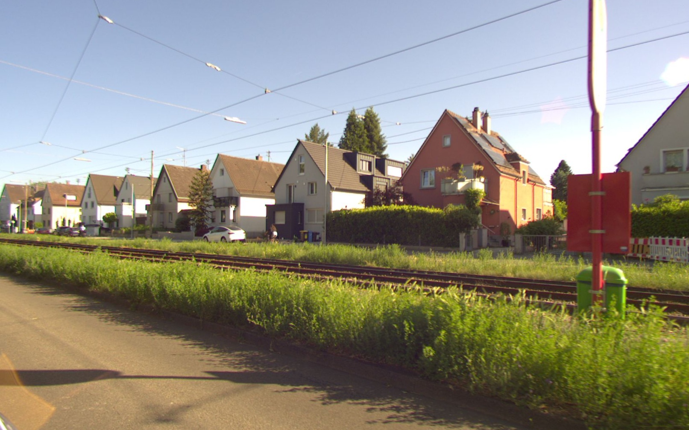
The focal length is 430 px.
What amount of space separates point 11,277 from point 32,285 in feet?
8.47

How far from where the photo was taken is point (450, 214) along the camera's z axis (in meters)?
26.3

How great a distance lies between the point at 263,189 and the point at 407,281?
145 feet

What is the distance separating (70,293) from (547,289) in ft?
36.3

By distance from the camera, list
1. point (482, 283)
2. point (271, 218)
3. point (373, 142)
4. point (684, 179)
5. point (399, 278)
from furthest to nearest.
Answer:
point (373, 142), point (271, 218), point (684, 179), point (399, 278), point (482, 283)

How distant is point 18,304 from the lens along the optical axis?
321 inches

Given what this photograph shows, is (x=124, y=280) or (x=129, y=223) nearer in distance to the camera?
(x=124, y=280)

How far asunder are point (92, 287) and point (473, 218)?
69.2 feet

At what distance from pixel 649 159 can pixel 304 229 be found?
94.1 ft

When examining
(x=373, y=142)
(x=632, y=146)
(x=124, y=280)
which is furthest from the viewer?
(x=373, y=142)

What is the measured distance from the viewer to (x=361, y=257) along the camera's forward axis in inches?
639

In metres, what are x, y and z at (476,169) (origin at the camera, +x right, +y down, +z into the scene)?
(9.10, -3.03, 29.35)

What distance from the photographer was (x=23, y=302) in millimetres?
8308

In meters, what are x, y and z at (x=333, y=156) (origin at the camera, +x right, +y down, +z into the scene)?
(-1.20, -6.07, 45.73)

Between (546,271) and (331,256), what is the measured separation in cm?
795

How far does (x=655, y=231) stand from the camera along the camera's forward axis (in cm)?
1921

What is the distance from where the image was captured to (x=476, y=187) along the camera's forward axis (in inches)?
1153

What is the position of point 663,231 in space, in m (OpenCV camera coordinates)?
(14.16, 0.72, 18.97)

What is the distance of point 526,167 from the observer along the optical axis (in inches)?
1352

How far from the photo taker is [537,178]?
37.2 m

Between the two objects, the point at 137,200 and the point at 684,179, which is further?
the point at 137,200

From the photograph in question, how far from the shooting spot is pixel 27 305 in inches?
316

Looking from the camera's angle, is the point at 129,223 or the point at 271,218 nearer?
the point at 271,218
